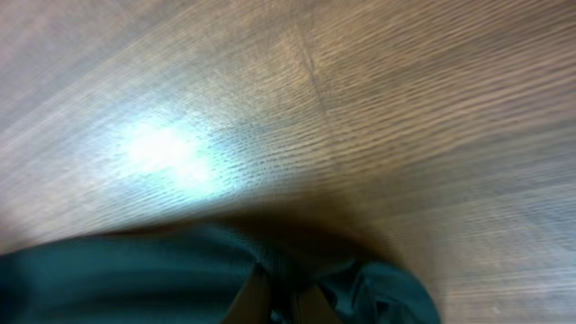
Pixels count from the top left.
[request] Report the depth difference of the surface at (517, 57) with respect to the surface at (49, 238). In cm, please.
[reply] My estimate is -14.5 centimetres.
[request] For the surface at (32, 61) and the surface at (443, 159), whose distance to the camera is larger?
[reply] I think the surface at (32, 61).
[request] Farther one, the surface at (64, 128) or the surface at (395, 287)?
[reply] I think the surface at (64, 128).
